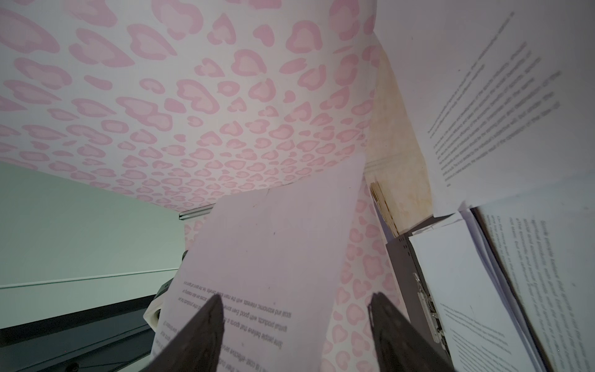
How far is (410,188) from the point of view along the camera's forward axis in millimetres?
363

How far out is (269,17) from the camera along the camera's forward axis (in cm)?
32.0

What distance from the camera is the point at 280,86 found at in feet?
1.471

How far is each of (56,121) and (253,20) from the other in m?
0.481

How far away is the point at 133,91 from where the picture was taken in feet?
1.331

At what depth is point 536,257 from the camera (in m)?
0.143

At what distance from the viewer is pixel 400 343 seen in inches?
2.63

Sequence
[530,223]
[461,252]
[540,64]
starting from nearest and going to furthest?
[540,64] < [530,223] < [461,252]

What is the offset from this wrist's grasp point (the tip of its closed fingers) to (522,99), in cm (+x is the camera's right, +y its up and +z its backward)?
(14.0, 10.1, -3.3)

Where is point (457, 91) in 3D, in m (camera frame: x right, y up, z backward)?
(0.143, 0.079, -0.183)

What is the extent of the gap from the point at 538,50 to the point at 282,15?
0.312 metres

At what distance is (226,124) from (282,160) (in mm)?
265

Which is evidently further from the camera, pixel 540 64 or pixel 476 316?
pixel 476 316

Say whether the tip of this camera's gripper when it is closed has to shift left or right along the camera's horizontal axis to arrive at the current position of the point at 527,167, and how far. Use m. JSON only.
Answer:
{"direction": "right", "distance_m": 0.151}

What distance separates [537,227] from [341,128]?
0.524 m

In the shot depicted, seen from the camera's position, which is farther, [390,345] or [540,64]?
[540,64]

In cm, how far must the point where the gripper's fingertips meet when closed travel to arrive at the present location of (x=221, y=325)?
3.2

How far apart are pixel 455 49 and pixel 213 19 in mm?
319

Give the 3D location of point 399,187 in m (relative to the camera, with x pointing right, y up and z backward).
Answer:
(0.211, -0.001, -0.422)

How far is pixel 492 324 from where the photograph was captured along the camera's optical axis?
0.672ft

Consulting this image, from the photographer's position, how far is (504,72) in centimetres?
13.5

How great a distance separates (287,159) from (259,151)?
0.385ft

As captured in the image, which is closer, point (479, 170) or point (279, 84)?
point (479, 170)

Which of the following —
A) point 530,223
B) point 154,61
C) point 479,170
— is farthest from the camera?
point 154,61

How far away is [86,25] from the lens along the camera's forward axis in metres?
0.295

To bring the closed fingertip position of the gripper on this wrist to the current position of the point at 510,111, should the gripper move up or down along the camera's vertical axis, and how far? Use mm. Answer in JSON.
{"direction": "up", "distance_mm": 97}

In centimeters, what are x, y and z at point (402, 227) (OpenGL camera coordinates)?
(24.2, -8.7, -47.0)
